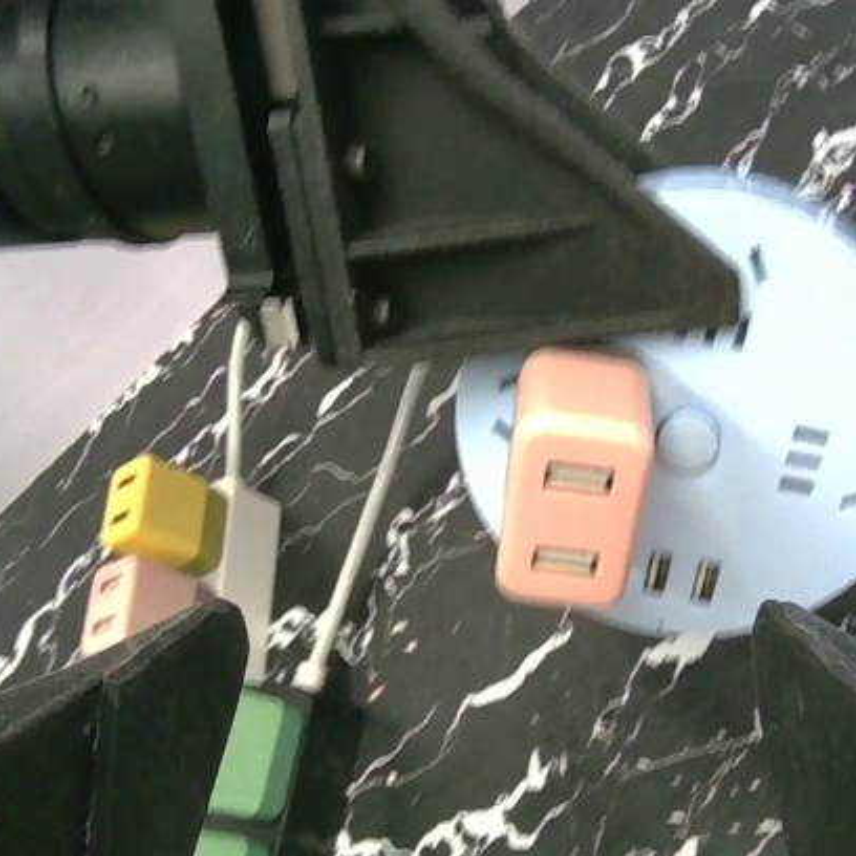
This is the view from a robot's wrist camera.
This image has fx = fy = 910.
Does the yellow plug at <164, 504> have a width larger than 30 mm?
yes
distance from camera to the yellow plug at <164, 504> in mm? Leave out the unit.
390
